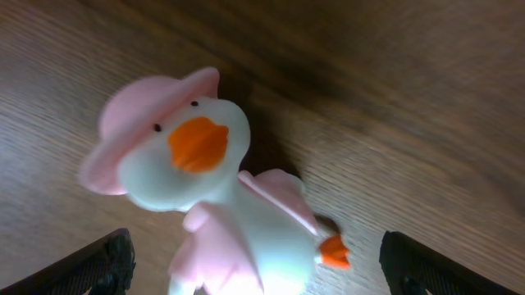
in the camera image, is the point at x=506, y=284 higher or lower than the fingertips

Lower.

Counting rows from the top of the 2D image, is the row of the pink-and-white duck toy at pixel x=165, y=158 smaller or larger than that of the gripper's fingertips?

Smaller.

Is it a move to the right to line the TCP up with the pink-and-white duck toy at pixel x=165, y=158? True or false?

False.

